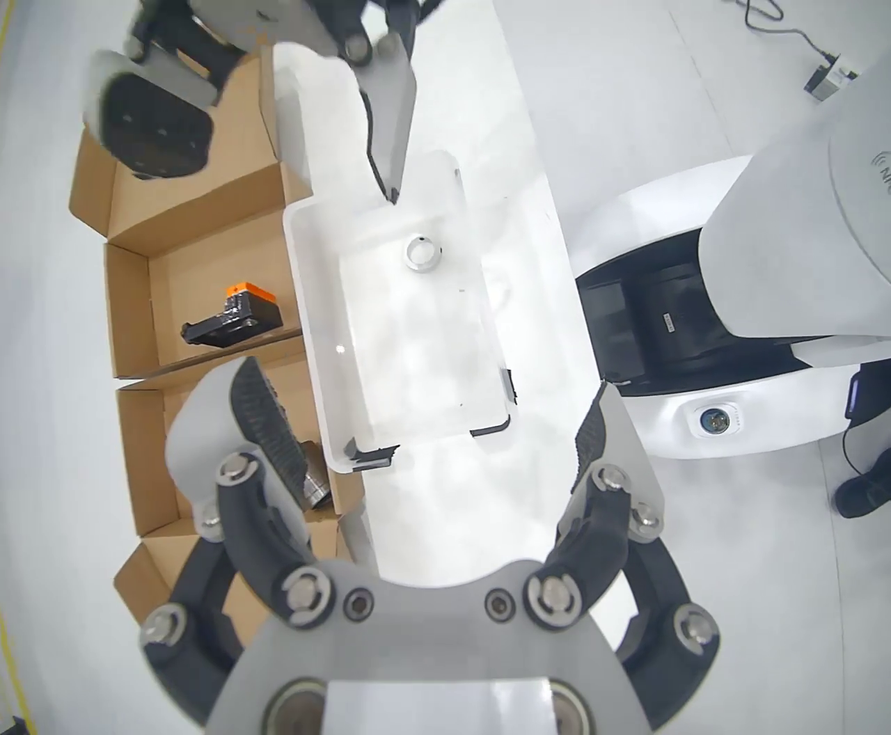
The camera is 407mm above the work surface.
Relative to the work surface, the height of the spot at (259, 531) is 345mm.
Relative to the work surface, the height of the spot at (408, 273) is 0mm.
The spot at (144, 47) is 324mm above the work surface.
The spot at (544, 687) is 355mm above the work surface.
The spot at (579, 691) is 353mm above the work surface.
